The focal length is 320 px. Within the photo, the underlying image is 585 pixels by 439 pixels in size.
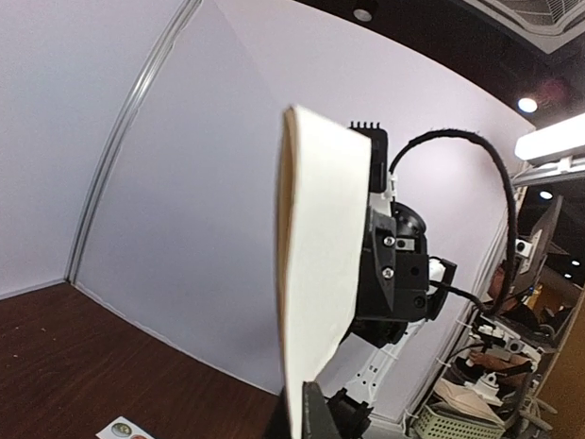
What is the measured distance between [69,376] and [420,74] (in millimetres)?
1017

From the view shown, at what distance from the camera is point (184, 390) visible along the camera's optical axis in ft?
1.80

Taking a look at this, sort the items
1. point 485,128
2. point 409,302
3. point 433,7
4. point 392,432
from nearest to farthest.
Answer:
point 409,302 → point 392,432 → point 485,128 → point 433,7

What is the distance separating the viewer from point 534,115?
1926 mm

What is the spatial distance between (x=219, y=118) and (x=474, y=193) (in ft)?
2.17

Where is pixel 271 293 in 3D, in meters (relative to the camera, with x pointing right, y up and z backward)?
(-0.050, -0.173, -0.735)

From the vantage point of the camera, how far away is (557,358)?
1.89 metres

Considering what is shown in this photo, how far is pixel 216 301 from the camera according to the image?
2.432ft

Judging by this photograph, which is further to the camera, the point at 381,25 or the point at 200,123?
the point at 381,25

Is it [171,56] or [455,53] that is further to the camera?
[455,53]

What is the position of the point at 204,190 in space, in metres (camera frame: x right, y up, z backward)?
(-0.213, 0.071, -0.749)

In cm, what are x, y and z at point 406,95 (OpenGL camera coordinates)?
(28.4, 31.3, -72.6)

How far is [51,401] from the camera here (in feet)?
1.10

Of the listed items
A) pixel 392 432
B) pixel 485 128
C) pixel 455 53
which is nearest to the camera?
pixel 392 432

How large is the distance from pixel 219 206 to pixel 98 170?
359 millimetres

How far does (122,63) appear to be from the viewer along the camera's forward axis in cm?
65.1

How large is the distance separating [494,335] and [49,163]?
1.16m

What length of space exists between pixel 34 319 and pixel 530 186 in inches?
45.23

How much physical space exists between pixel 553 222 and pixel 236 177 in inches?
28.56

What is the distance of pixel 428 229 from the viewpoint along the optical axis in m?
0.71

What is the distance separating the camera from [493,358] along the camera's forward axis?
110.1cm

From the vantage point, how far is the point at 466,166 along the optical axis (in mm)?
709
